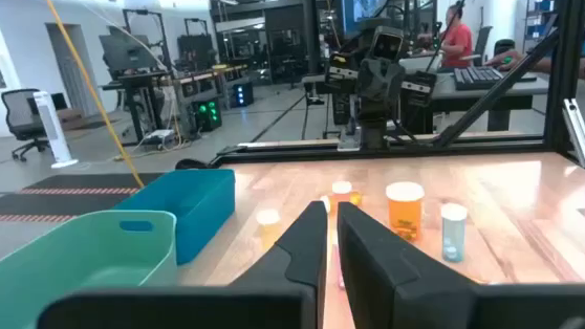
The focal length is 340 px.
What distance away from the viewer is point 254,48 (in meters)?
5.347

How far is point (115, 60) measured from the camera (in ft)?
13.157

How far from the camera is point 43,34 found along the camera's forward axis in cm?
572.4

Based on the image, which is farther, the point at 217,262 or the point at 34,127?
the point at 34,127

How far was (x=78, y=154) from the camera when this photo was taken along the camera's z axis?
14.766ft

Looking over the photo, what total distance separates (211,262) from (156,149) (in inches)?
166.59

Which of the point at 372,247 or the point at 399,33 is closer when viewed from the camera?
the point at 372,247

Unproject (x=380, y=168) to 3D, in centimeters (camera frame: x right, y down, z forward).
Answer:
(17.8, 0.7, 68.3)

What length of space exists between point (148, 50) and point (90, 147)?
172.7cm

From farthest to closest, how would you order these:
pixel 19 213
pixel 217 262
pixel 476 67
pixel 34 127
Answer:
1. pixel 34 127
2. pixel 19 213
3. pixel 476 67
4. pixel 217 262

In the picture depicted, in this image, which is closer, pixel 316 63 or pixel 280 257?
pixel 280 257

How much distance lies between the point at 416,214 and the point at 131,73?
440.0 cm

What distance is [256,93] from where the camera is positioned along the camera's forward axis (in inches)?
228.00

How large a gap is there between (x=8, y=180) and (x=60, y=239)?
14.527 ft

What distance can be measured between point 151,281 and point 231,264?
0.354 feet

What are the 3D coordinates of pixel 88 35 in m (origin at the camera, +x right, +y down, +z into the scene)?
(-3.265, -2.077, 5.452)

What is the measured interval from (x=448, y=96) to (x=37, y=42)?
680.4 cm

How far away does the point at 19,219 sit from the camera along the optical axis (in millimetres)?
2746

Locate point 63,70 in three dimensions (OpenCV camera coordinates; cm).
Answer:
(-402.7, -165.3, 600.5)

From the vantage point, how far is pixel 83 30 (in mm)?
5412

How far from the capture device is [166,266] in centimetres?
36.8

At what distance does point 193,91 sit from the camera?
198.50 inches

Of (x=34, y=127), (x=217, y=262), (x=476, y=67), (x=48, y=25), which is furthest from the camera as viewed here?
(x=48, y=25)
